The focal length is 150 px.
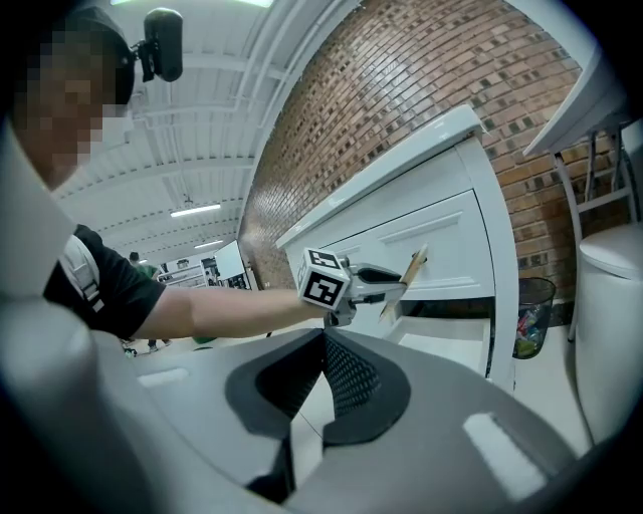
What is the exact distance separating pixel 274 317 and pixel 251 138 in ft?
10.187

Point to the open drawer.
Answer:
(457, 345)

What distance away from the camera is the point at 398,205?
0.346m

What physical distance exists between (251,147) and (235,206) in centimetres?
205.7

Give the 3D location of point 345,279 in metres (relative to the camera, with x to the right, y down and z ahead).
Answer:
(0.034, 0.038, 0.225)

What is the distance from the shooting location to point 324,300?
242 mm

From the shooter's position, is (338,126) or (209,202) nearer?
(338,126)

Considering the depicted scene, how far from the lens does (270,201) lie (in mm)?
2231

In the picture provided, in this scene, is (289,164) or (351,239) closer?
(351,239)

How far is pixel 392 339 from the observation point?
0.377 meters

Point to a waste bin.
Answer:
(532, 315)

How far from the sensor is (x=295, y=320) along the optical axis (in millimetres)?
276

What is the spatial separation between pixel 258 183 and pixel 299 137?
5.204ft

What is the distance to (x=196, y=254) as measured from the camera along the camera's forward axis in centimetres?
441.6

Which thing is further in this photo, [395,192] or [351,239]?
[351,239]

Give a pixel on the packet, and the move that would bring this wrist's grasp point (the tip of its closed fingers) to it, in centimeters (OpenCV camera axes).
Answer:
(412, 270), offset (17.3, -2.4, 15.0)

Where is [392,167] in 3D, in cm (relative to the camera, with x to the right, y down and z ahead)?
(15.7, -19.7, 29.6)

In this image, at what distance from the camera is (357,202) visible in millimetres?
442

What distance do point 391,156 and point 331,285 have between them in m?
0.311

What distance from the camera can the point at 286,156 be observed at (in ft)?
5.199
